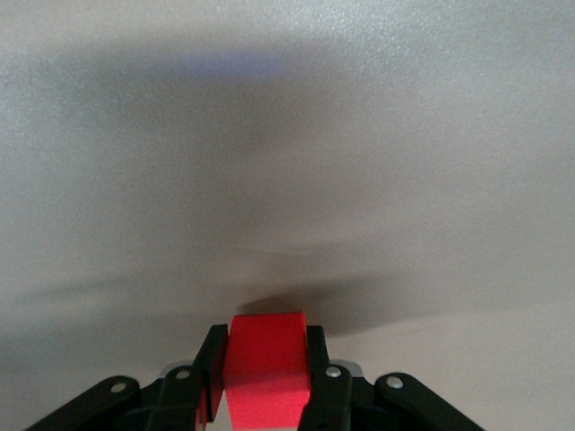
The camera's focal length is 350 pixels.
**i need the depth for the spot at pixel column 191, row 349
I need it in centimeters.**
~17.8 cm

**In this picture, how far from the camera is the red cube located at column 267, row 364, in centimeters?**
~14.2 cm

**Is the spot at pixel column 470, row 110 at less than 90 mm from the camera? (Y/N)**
N

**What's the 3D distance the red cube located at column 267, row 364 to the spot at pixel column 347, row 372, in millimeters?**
~39 mm

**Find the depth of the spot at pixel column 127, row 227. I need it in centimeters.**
~14.9 cm

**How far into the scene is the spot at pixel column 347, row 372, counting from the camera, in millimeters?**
~116 mm

